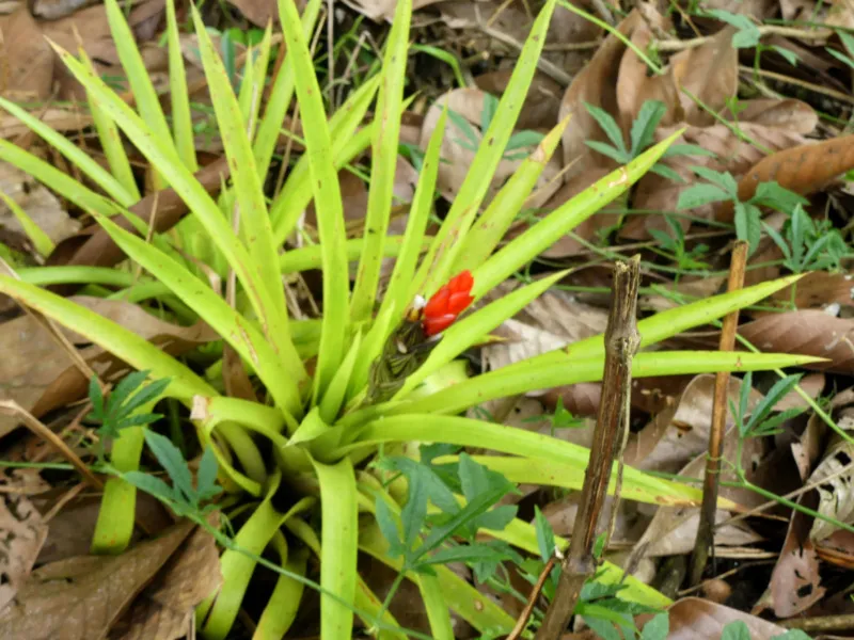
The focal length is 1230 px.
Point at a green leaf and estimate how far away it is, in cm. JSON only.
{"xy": [171, 463], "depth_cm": 75.3}
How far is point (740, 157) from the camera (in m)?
1.185
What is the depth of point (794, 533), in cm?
93.7
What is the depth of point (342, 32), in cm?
131.3
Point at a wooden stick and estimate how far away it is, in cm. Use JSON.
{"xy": [717, 425], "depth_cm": 87.7}
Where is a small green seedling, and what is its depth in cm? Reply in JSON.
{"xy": [742, 209], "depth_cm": 105.7}
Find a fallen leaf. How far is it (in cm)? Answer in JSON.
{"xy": [145, 208], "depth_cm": 94.5}
